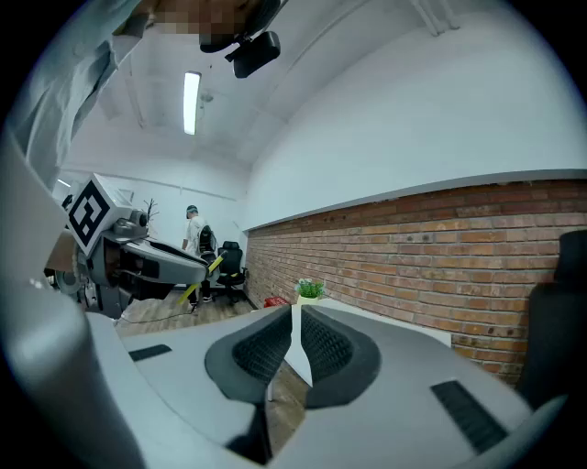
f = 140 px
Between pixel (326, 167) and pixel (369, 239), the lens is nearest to pixel (369, 239).
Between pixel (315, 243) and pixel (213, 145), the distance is 363.8 centimetres.
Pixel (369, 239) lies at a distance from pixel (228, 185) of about 364.9 centimetres.
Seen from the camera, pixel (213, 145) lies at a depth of 287.0 centimetres.
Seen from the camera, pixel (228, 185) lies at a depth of 339.3 centimetres.
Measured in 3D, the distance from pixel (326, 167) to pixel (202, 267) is 113.0 centimetres.
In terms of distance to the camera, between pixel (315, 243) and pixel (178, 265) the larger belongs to pixel (315, 243).
